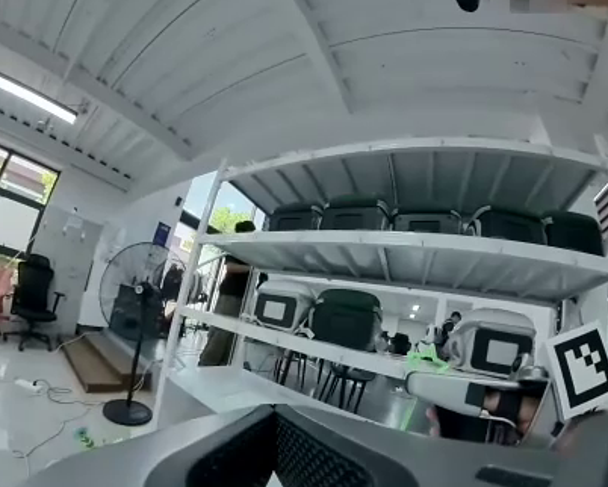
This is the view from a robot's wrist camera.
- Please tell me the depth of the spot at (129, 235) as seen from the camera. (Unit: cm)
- Estimated at 351 centimeters.
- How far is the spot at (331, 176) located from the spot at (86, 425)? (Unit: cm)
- Around 235 centimeters.
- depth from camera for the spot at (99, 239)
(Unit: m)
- About 2.75 meters.
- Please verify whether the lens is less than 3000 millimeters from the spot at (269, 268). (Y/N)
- Y
